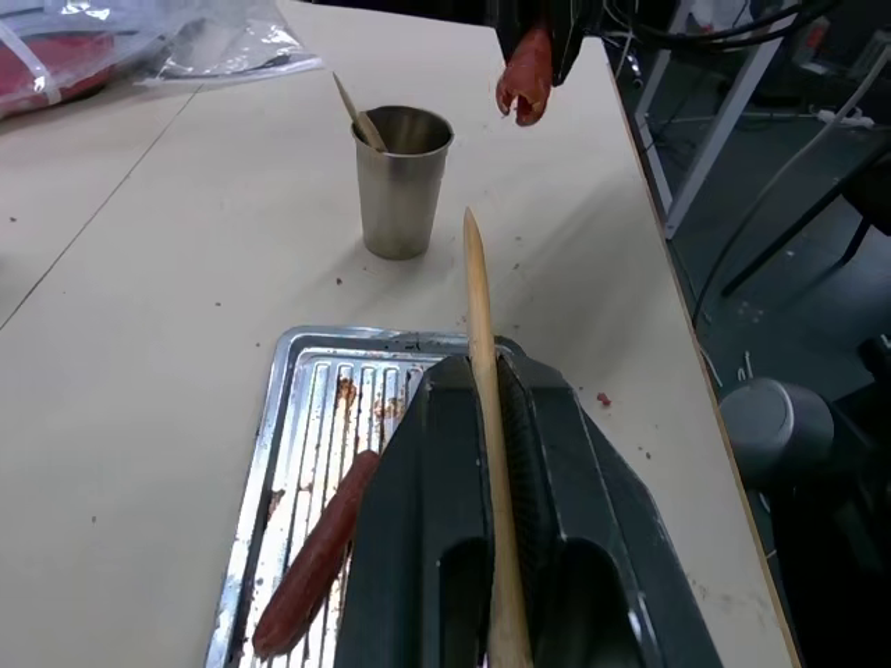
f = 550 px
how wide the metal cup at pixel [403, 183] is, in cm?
About 5.1 centimetres across.
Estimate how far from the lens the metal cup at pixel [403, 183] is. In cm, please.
The camera is 32.6 centimetres from the metal cup at pixel [403, 183].
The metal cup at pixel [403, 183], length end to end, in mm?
I'd guess 97 millimetres.
